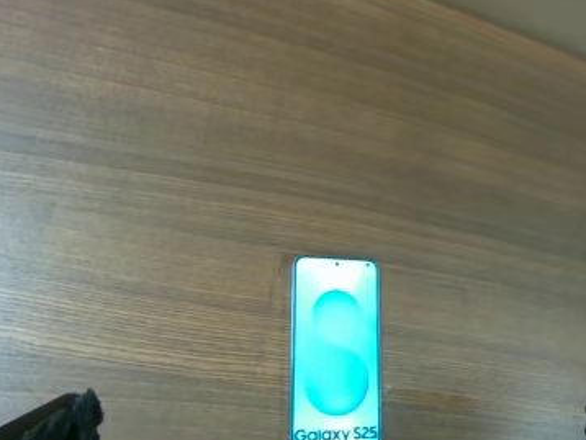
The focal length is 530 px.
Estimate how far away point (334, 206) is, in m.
0.44
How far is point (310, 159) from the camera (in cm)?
43.9
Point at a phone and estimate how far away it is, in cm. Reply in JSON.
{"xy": [338, 365], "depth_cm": 40.5}
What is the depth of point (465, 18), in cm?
52.9
